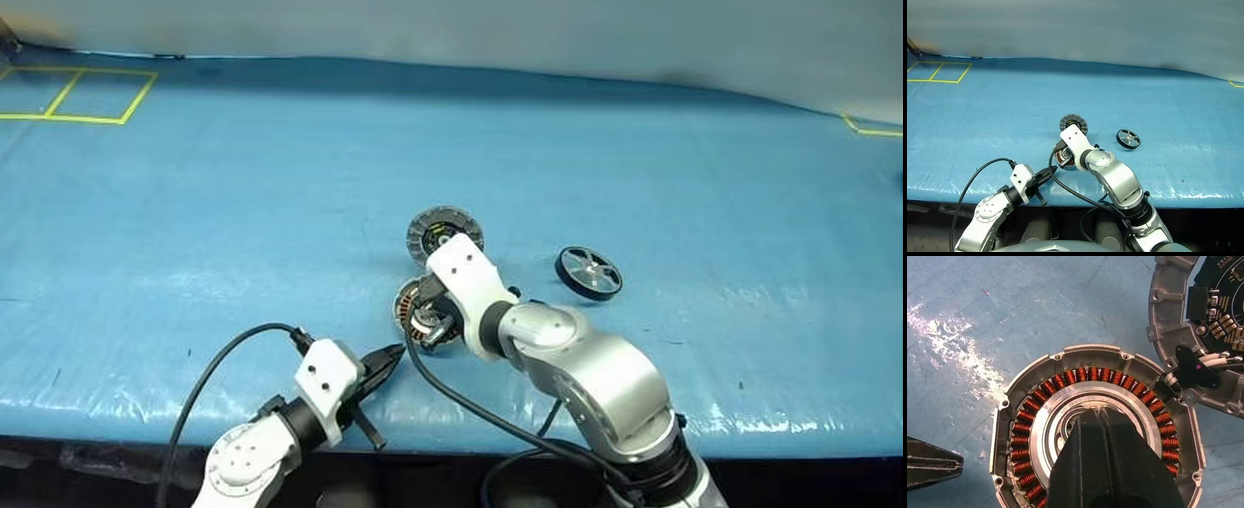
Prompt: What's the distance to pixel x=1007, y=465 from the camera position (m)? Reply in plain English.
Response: In camera coordinates, pixel x=1007, y=465 has a depth of 0.116m.

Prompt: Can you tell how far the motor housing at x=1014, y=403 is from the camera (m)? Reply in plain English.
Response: The motor housing at x=1014, y=403 has a depth from the camera of 0.128m.

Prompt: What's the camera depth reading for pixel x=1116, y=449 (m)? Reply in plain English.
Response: Along the camera's viewing axis, pixel x=1116, y=449 is 0.067m out.

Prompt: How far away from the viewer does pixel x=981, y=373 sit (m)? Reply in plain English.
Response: Seen from the camera, pixel x=981, y=373 lies at a depth of 0.163m.

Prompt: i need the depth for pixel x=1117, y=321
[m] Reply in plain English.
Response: Pixel x=1117, y=321 is at a depth of 0.180m.

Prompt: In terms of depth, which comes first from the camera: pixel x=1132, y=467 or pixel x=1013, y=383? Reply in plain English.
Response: Looking at pixel x=1132, y=467 and pixel x=1013, y=383, what sits nearer the lens is pixel x=1132, y=467.

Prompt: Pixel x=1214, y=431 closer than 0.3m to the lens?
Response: yes

